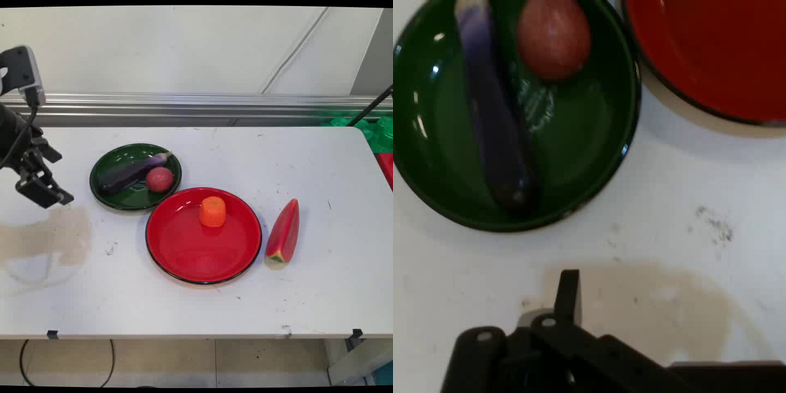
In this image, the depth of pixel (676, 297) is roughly 15.6 in.
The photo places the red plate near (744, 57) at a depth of 15.8 in.
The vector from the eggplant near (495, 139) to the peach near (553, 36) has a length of 3.6 in.
